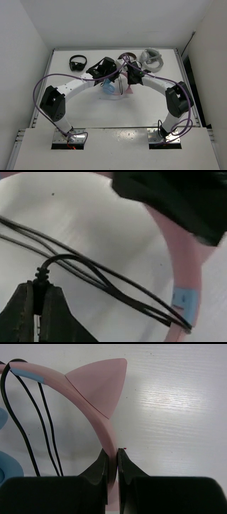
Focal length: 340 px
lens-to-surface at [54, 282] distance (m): 0.310
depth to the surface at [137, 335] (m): 0.316
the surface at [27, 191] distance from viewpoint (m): 0.308
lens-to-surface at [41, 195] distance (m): 0.309
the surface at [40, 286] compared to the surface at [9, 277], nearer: surface at [40, 286]
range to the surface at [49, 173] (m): 0.310
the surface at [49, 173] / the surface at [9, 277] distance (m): 0.103
